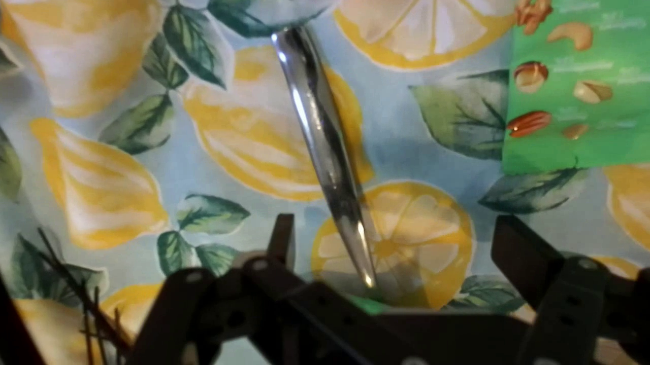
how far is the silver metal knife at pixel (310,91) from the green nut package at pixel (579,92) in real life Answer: Approximately 3.9in.
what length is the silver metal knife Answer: I make the silver metal knife about 5.2in.
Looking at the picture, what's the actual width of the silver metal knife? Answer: Just about 0.6in.
